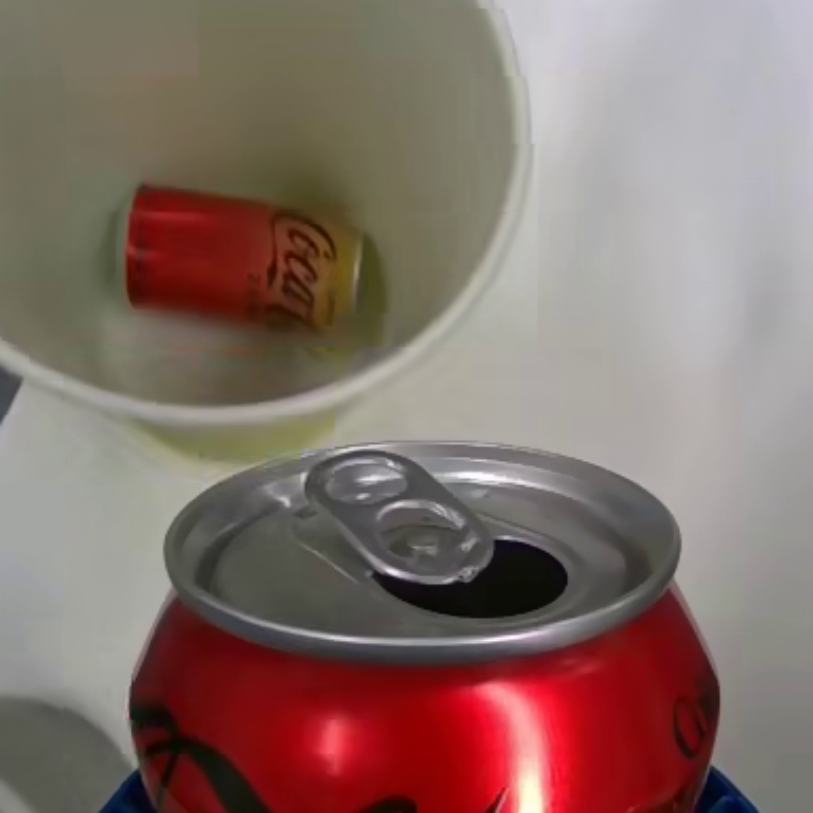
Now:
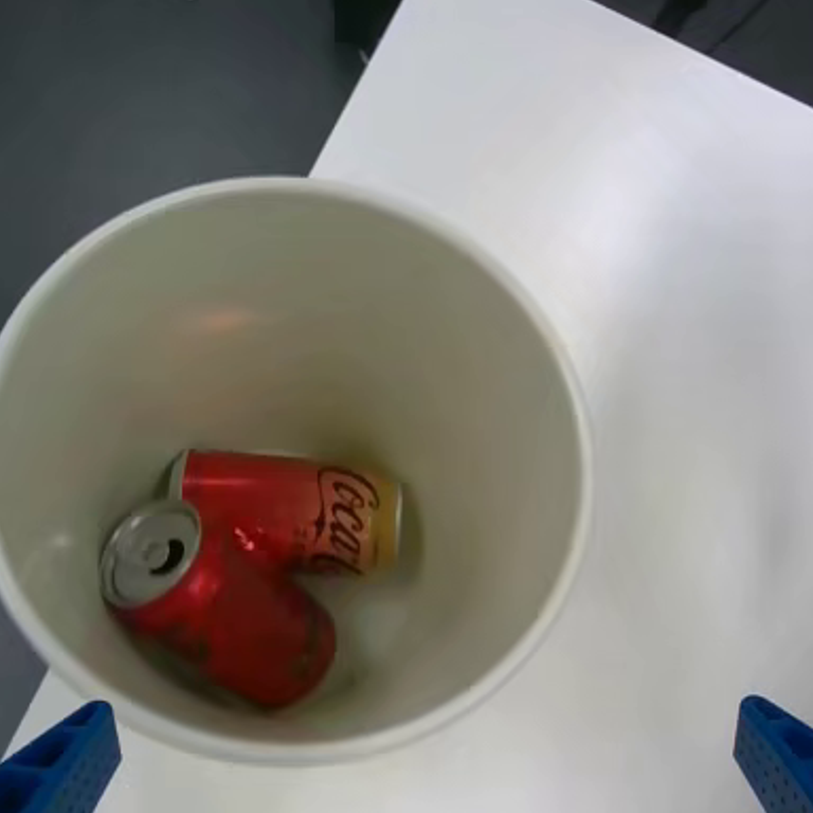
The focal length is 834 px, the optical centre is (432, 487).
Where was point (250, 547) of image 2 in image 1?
[198, 289]
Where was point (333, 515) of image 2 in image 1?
[286, 264]
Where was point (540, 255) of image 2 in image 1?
[535, 13]
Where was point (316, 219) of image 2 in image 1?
out of view
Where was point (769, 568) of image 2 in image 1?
[752, 360]
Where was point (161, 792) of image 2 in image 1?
[120, 543]
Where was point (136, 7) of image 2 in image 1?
out of view
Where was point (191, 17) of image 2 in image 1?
out of view
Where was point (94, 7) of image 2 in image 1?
out of view
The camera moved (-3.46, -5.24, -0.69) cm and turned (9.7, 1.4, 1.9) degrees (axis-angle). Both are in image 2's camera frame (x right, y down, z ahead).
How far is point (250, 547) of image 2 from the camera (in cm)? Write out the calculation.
In image 1: (198, 289)
Lens distortion: small
Without the rotation = (198, 289) rotated by (-9.7, -1.4, -1.9) degrees = (178, 441)
Parallax in y = 441 - 547 = -106 px
Pixels from centre = 441 - 487 = -46 px
Depth = (focal length * move down - pixels from centre * move ahead) / parallax = (834 * (-5.24) - (-46) * (-0.69)) / (-106) = (-4370.16 - 31.74) / (-106) = -4401.9 / (-106) = 41.5 cm
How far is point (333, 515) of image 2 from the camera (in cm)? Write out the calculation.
In image 1: (286, 264)
Lens distortion: small
Without the rotation = (286, 264) rotated by (-9.7, -1.4, -1.9) degrees = (265, 414)
Parallax in y = 414 - 515 = -101 px
Pixels from centre = 414 - 487 = -73 px
Depth = (focal length * move down - pixels from centre * move ahead) / parallax = (834 * (-5.24) - (-73) * (-0.69)) / (-101) = (-4370.16 - 50.37) / (-101) = -4420.53 / (-101) = 43.8 cm
